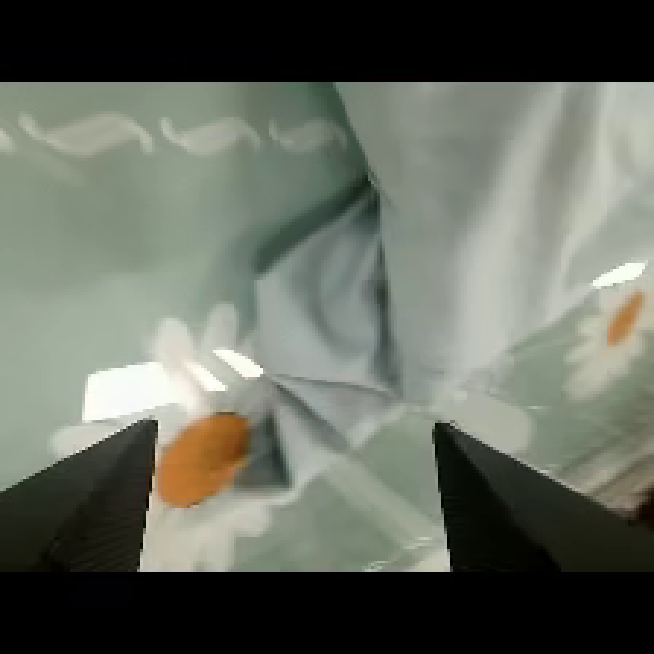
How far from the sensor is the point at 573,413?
476mm

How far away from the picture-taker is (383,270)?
0.270 meters

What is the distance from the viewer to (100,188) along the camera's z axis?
18.1 cm

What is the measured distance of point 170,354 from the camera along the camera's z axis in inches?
8.56

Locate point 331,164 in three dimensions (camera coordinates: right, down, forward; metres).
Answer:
(0.009, -0.057, 0.230)

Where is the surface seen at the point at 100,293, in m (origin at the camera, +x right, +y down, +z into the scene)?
(-0.056, -0.012, 0.192)

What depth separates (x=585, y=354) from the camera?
44.3 centimetres

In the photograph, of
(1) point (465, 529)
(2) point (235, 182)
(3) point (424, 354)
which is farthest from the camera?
(3) point (424, 354)

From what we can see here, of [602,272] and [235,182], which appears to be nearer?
[235,182]

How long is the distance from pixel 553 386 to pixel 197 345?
11.07 inches

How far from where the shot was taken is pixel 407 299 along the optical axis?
0.288 m

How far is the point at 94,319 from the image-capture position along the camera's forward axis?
0.638 feet

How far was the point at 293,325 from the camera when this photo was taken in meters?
0.249

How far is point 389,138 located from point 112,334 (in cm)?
11.6

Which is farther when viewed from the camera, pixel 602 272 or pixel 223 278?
pixel 602 272

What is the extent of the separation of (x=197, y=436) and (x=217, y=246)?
0.067 meters

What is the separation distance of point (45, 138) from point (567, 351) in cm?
34.0

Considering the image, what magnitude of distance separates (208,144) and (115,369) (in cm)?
7.0

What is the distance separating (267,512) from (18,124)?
179 millimetres

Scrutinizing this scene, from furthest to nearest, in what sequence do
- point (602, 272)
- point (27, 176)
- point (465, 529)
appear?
1. point (602, 272)
2. point (27, 176)
3. point (465, 529)

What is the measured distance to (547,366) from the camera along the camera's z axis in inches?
16.17

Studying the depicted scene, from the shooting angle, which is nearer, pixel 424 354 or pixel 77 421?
pixel 77 421

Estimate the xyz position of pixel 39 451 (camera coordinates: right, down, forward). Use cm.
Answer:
(-7.5, 3.2, 19.8)
